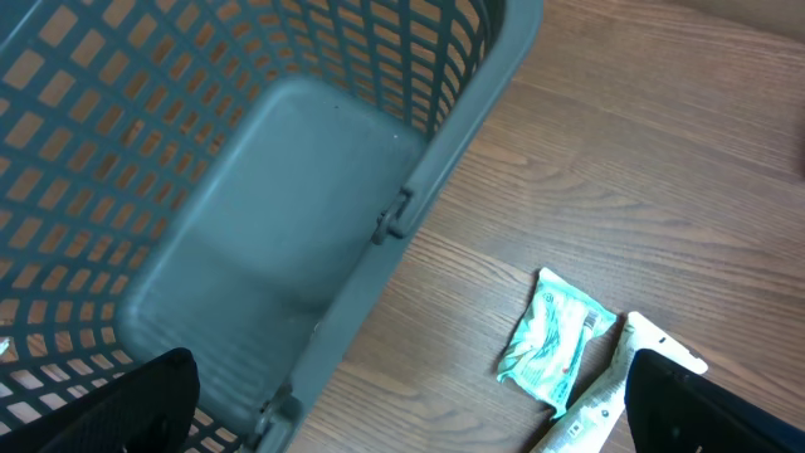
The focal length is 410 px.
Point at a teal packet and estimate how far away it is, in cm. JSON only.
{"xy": [566, 318], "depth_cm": 40.4}
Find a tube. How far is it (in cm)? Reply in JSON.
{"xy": [580, 432], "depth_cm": 37.2}
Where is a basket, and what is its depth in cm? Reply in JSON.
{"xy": [235, 134], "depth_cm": 46.6}
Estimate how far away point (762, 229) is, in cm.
43.3
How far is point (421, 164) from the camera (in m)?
0.18
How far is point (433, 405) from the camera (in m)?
0.42
